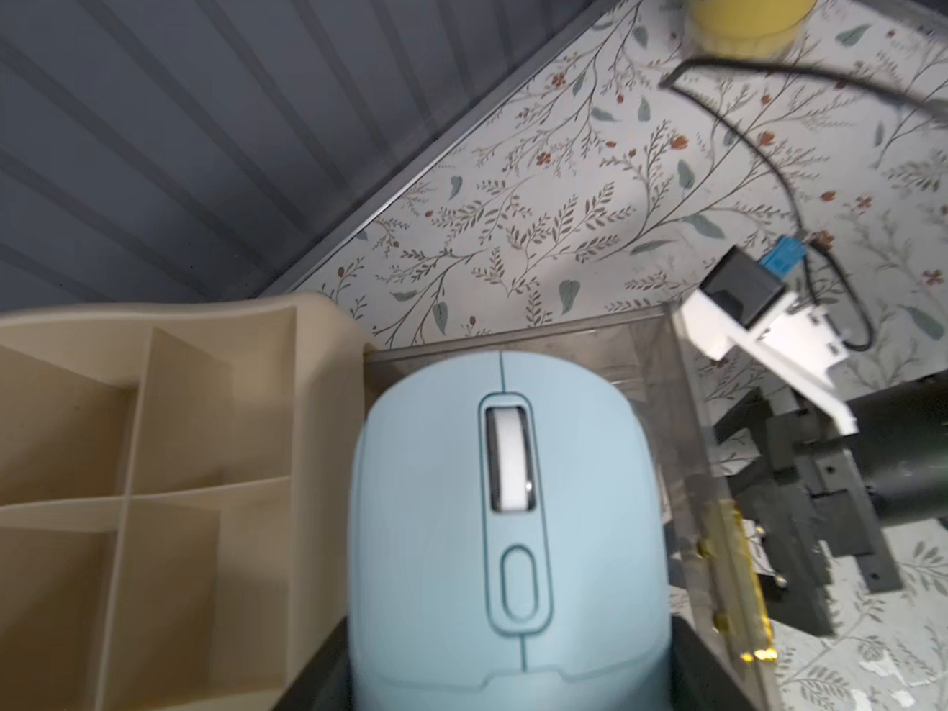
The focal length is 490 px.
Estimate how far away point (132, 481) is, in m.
0.15
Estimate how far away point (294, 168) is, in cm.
45.7
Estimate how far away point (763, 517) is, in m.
0.20
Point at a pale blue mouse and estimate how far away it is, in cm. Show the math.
Position in the image: (509, 535)
Edge pixels: (348, 574), (665, 574)
Apparent size = 665 - 348 = 317 px
True size ≈ 5.2 cm
Depth = focal length × true size / apparent size = 490 × 5.2 / 317 = 8.0 cm
